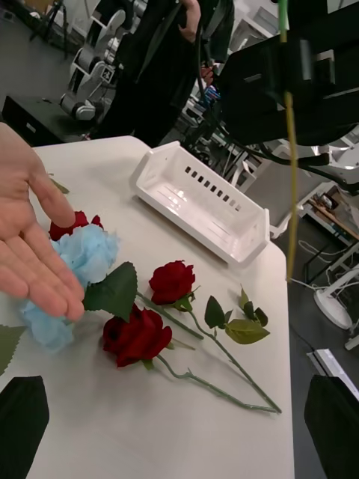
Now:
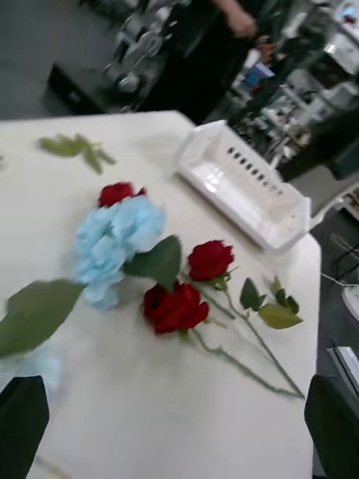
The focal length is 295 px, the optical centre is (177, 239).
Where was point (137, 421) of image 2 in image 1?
[101, 468]
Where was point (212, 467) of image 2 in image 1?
out of view
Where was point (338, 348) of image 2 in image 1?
[317, 351]
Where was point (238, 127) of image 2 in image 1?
[193, 147]
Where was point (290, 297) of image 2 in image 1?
[258, 309]
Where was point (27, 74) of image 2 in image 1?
out of view
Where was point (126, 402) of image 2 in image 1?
[87, 448]
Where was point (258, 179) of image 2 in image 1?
[217, 195]
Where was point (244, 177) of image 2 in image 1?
[204, 194]
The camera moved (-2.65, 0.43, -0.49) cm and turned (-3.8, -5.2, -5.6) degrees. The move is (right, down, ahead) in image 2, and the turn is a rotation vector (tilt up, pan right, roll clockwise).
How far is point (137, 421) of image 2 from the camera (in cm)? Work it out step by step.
In image 1: (101, 468)
Lens distortion: too large to triangulate
Depth ≈ 31.8 cm
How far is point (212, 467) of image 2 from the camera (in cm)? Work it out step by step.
In image 1: out of view, so can't triangulate
Depth ≈ 33.3 cm
